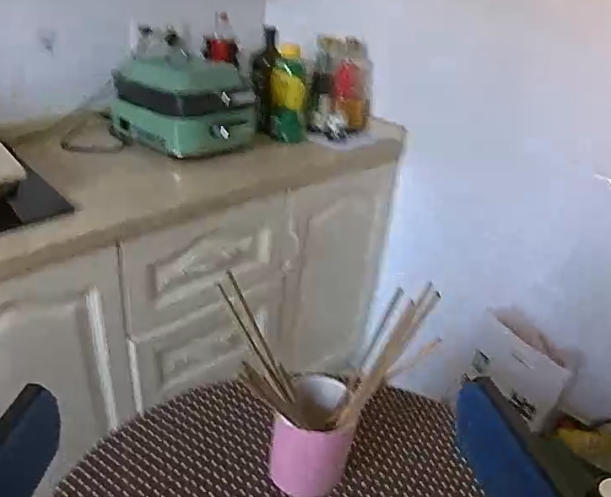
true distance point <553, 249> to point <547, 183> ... 15.4 centimeters
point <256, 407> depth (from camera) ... 61.3 centimeters
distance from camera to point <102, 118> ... 125.2 centimeters
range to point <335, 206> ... 124.8 centimeters
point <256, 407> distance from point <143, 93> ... 75.8 centimeters
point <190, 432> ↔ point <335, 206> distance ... 77.9 centimeters
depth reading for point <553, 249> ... 112.5 centimeters
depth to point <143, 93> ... 106.4 centimeters
